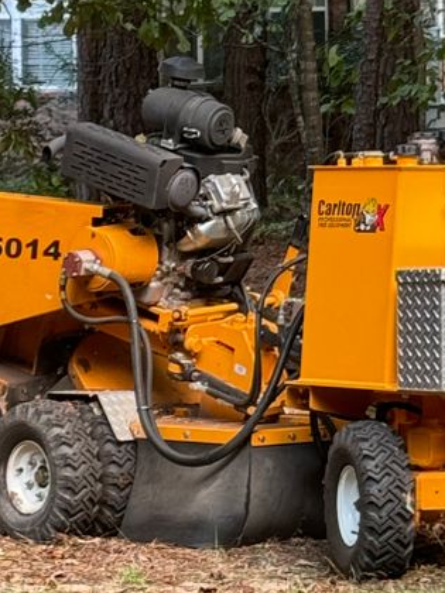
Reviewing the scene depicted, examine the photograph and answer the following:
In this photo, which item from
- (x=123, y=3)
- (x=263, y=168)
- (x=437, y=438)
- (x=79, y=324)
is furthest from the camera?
(x=263, y=168)

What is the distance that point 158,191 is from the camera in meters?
14.5

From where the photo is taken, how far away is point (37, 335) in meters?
15.8

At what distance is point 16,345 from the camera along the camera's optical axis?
53.1 feet

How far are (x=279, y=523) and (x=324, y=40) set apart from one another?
29.4 m

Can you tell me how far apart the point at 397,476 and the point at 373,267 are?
30.4 inches

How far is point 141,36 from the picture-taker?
1978cm

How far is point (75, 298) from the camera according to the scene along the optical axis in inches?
590

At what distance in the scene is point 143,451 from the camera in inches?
577

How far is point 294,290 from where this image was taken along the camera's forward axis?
2422 cm

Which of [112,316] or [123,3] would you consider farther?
[123,3]

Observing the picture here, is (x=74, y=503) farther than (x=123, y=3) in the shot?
No

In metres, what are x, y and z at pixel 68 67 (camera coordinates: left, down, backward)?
(1.73, -2.58, -39.55)

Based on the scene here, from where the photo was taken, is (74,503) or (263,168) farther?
(263,168)

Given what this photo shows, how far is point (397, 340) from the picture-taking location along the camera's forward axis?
12471 mm

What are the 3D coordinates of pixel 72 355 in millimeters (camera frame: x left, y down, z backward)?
(666, 261, -15673)

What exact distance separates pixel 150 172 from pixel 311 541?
65.3 inches

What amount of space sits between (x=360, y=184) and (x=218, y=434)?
175 centimetres

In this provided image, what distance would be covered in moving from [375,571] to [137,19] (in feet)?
35.5

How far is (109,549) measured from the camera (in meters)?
14.2

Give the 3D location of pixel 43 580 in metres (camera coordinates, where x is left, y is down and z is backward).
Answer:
(0.67, 1.06, -13.19)

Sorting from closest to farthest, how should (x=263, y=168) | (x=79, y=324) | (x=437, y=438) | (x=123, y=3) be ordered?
(x=437, y=438), (x=79, y=324), (x=123, y=3), (x=263, y=168)

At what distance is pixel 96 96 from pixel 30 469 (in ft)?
37.6
